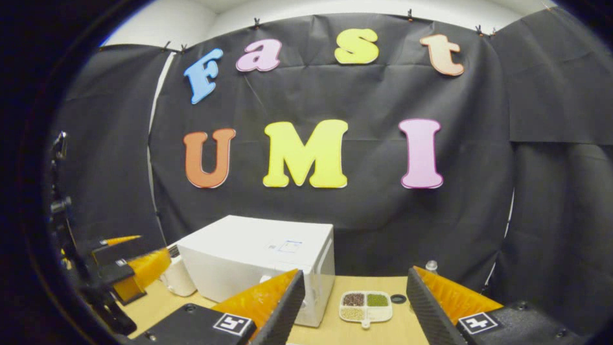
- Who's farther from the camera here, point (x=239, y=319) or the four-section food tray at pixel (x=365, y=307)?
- In terms of distance to the camera, between point (x=239, y=319) and the four-section food tray at pixel (x=365, y=307) the larger belongs to the four-section food tray at pixel (x=365, y=307).
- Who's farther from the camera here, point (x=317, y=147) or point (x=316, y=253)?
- In terms of distance to the camera, between point (x=317, y=147) and point (x=316, y=253) the larger belongs to point (x=317, y=147).
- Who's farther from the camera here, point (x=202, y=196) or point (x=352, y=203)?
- In terms of distance to the camera, between point (x=202, y=196) and point (x=352, y=203) the larger belongs to point (x=202, y=196).
